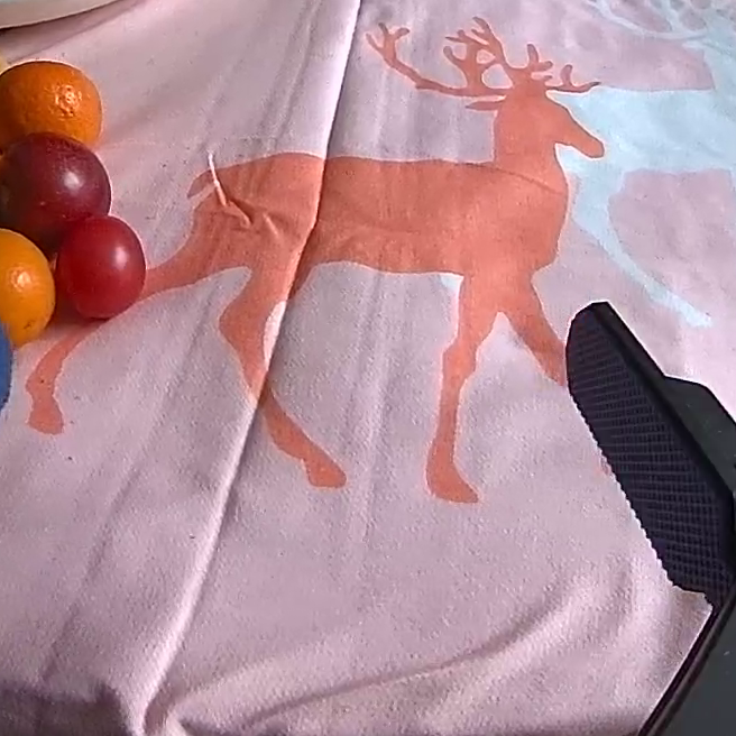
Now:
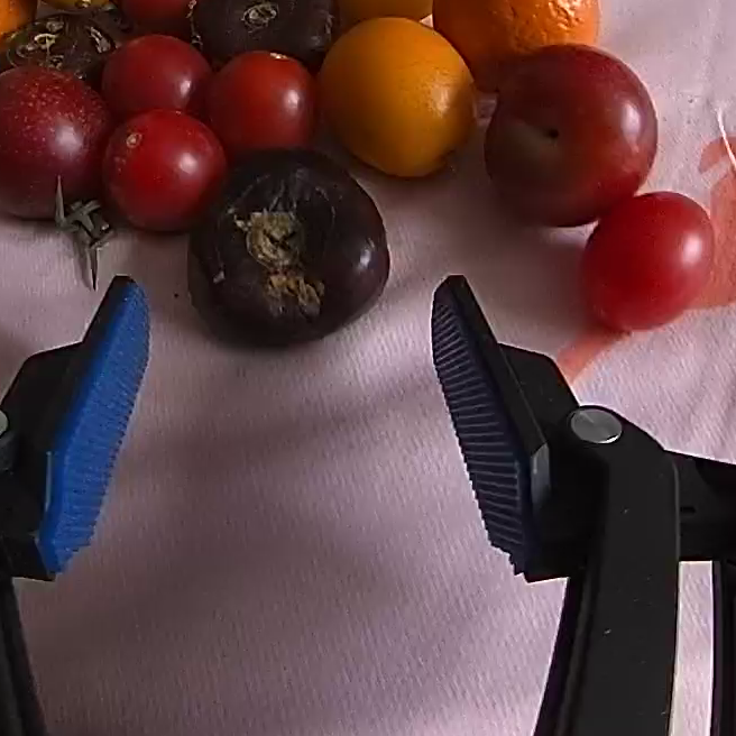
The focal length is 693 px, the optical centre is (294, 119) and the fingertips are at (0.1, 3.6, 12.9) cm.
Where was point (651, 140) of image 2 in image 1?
[97, 191]
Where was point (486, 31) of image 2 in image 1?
[11, 131]
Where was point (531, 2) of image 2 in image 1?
[35, 108]
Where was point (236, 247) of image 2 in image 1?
out of view
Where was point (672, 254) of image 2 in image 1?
[105, 264]
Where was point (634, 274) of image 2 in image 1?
[85, 282]
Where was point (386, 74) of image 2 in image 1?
out of view
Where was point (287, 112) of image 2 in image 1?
out of view
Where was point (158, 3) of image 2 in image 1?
out of view
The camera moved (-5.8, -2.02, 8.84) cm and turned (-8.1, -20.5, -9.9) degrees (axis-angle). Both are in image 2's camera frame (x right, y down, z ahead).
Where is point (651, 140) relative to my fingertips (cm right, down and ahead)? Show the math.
In image 1: (97, 191)
Lens distortion: too large to triangulate
Estimated depth ≈ 13.7 cm
Right of the camera ≈ 7.8 cm
Down from the camera ≈ 0.5 cm
From the fingertips = (right, down, depth) - fingertips = (7.8, 0.5, 13.7) - (0.1, 3.6, 12.9) = (7.7, -3.1, 0.8) cm
Between the fingers? no
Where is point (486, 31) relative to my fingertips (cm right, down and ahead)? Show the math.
In image 1: (11, 131)
Lens distortion: too large to triangulate
Estimated depth ≈ 16.4 cm
Right of the camera ≈ 4.7 cm
Down from the camera ≈ -2.1 cm
From the fingertips = (right, down, depth) - fingertips = (4.7, -2.1, 16.4) - (0.1, 3.6, 12.9) = (4.6, -5.7, 3.5) cm
Between the fingers? no
